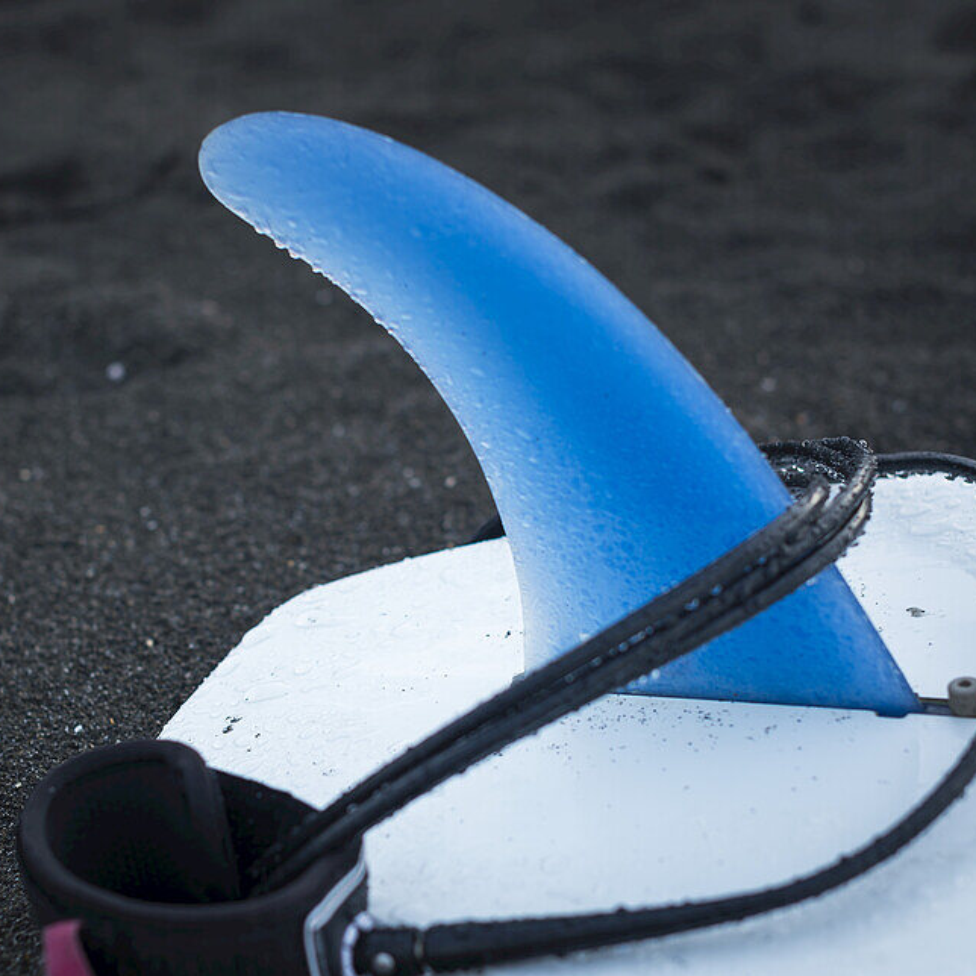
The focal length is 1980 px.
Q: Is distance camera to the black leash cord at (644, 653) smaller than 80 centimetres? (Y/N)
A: Y
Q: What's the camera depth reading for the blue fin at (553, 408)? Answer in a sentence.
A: The blue fin at (553, 408) appears at a camera distance of 57.5 centimetres.
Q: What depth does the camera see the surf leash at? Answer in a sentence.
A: Relative to the camera, the surf leash sits at a depth of 51.5 centimetres.
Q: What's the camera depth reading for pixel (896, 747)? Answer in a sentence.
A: In camera coordinates, pixel (896, 747) has a depth of 56.2 centimetres.
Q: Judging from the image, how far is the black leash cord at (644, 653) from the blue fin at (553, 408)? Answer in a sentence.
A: distance from the black leash cord at (644, 653) to the blue fin at (553, 408) is roughly 8.9 centimetres
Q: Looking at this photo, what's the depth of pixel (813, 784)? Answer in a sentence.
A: From where the picture was taken, pixel (813, 784) is about 55.5 centimetres away.
